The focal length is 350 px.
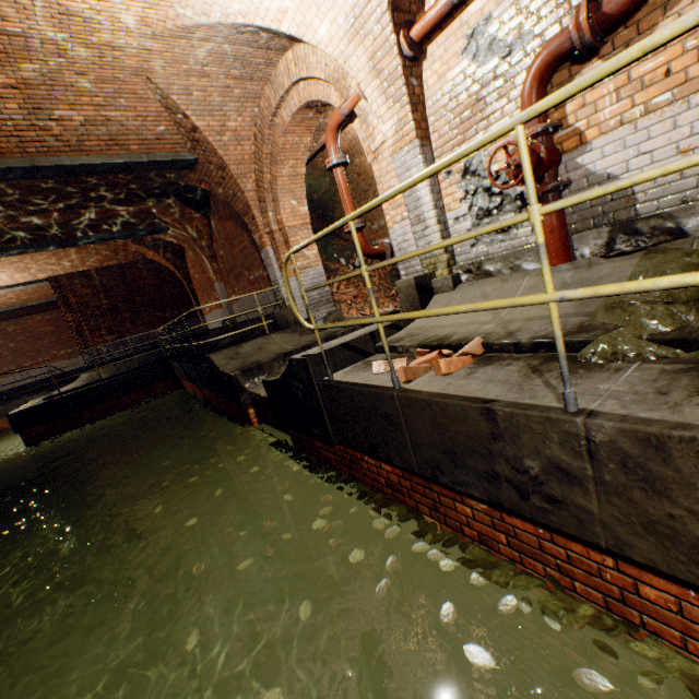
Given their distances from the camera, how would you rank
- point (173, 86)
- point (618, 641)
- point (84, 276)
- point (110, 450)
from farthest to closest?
point (84, 276)
point (110, 450)
point (173, 86)
point (618, 641)

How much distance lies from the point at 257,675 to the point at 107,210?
1138 cm

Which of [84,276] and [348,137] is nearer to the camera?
[348,137]

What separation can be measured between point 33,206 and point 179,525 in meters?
9.92

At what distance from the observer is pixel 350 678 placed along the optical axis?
5.13m

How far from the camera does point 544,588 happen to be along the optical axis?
2170 millimetres

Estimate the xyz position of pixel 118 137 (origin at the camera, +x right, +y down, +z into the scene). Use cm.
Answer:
(-416, -383, 630)

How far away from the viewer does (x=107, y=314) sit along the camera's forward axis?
14703 millimetres

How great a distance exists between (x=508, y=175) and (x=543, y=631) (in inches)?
143

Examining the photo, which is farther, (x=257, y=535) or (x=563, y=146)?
(x=257, y=535)

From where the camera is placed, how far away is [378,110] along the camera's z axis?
4.39 metres

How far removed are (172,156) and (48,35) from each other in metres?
2.90

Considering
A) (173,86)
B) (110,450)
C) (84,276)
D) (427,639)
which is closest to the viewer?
(427,639)

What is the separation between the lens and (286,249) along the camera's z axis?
816cm

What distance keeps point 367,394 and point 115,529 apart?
532 inches

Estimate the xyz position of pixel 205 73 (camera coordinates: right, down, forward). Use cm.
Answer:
(-235, -451, 571)

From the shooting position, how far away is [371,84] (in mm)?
4277

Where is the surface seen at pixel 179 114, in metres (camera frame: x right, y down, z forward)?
(-3.04, -4.21, 6.25)

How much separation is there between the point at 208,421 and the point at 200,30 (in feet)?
32.4

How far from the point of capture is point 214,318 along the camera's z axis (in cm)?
1531

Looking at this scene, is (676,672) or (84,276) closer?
(676,672)

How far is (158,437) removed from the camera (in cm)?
1373

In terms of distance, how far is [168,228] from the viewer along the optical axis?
11625mm
